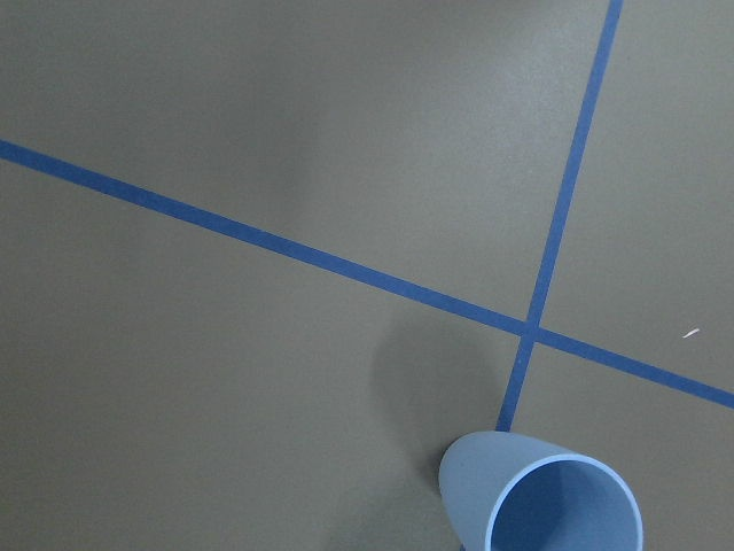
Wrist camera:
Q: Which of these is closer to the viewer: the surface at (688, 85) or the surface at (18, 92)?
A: surface at (18, 92)
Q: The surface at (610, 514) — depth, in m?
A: 0.265
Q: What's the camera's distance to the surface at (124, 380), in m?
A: 0.305
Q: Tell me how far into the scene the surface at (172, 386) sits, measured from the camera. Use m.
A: 0.310
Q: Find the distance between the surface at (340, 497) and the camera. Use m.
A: 0.325
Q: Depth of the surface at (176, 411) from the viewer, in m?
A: 0.309
